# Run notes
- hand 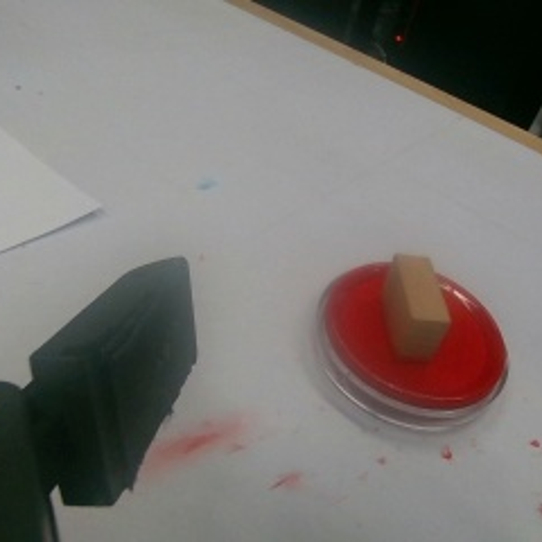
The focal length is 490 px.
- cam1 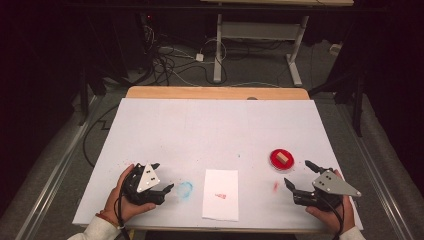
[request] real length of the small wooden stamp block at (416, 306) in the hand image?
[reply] 4.0 centimeters
